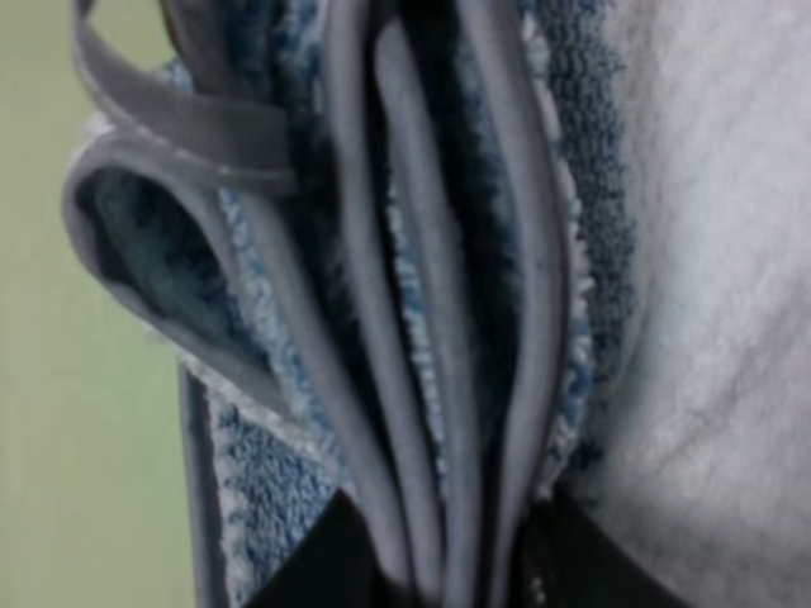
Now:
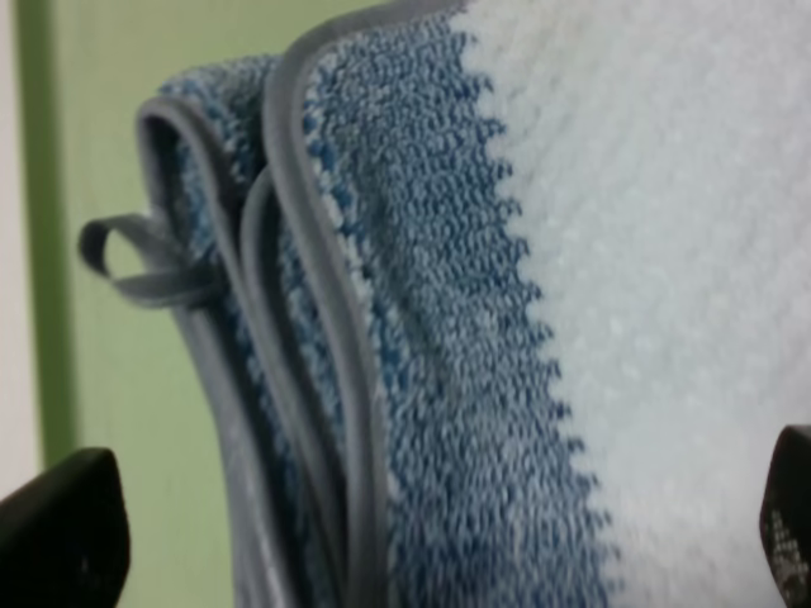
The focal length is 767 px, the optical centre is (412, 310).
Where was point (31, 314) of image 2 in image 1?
out of view
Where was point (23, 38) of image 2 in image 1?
out of view
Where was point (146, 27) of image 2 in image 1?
[44, 24]
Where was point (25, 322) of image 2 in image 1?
out of view
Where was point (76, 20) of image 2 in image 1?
out of view
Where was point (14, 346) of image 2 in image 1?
out of view
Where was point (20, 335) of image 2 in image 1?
out of view
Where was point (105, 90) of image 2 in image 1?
out of view
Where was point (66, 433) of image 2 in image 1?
out of view
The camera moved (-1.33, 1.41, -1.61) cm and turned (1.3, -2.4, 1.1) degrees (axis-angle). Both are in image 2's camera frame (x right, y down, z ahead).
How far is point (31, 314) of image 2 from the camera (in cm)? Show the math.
Match in image 1: out of view, so can't triangulate
Depth by eye ~ 24.5 cm
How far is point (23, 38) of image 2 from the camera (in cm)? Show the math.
Match in image 1: out of view, so can't triangulate
Depth by eye ~ 24.9 cm
